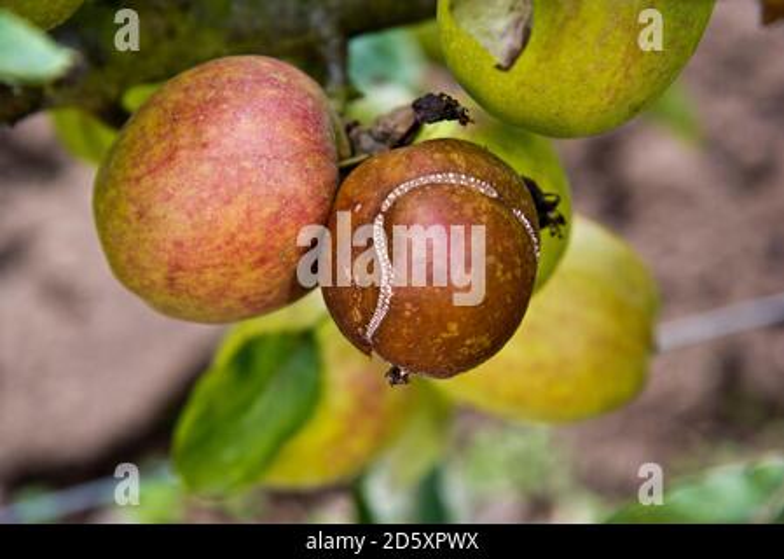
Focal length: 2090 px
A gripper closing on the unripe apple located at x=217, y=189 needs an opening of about 6.1 cm.
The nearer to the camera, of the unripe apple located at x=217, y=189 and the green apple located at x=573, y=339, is the unripe apple.
